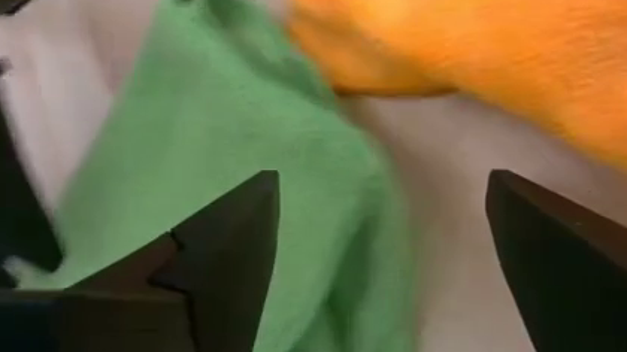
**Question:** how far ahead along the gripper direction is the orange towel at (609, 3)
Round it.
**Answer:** 0.01 metres.

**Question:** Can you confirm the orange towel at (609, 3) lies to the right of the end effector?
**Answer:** Yep.

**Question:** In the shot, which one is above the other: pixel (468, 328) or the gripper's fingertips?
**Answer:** The gripper's fingertips.

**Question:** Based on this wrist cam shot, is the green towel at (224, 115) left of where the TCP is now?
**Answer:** Yep.

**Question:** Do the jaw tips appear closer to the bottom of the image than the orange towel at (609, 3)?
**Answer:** Yep.

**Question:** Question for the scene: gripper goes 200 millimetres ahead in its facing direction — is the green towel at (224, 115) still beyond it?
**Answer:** Nope.

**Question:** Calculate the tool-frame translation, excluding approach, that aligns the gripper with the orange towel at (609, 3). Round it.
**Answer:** Right by 0.05 metres / up by 0.04 metres.

